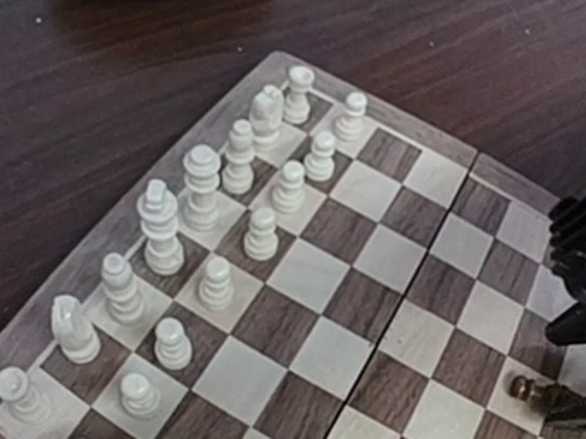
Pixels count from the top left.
> From this vantage point, how far off is the point at (462, 233)? A rough figure will do.
30 cm
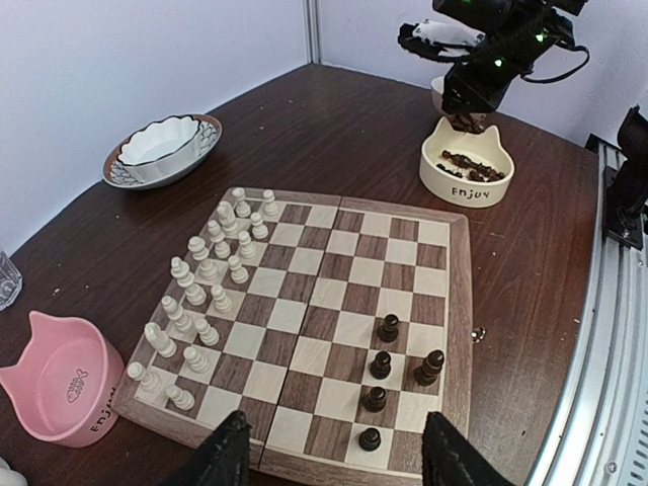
> From this vantage point, how far off is the point at (173, 88)? A rough figure will do.
56 cm
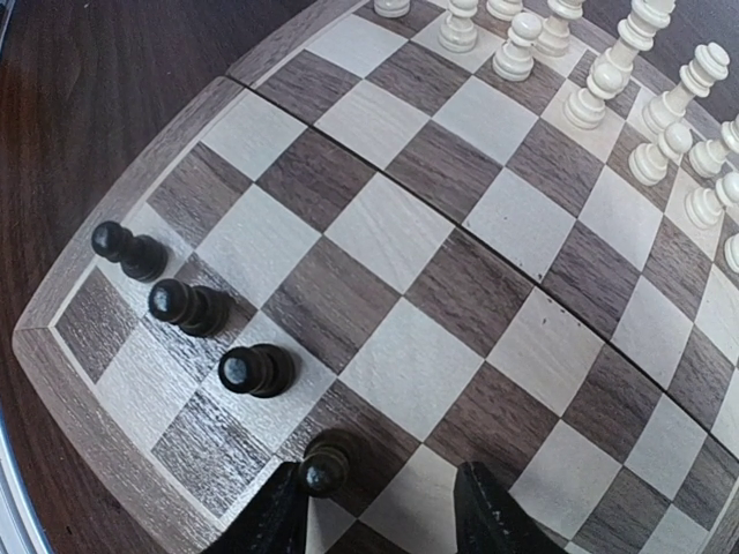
> From this vantage point, how far off is the point at (52, 386)? A rough figure will do.
11 cm
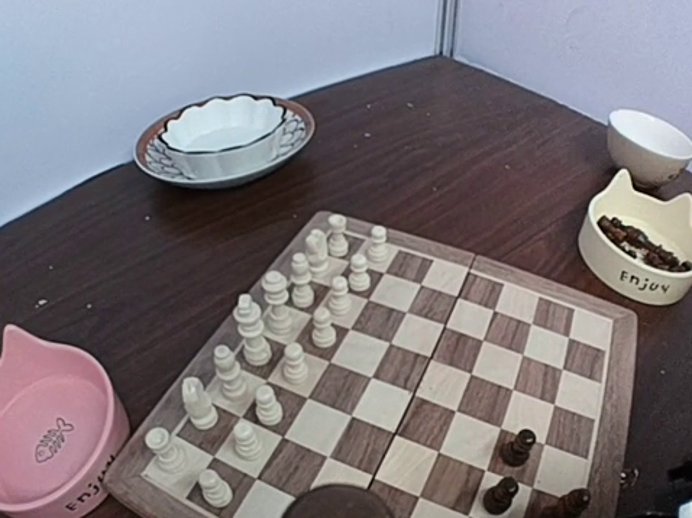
> From this vantage point, how far off is the point at (3, 394)? A rough figure will do.
29 cm
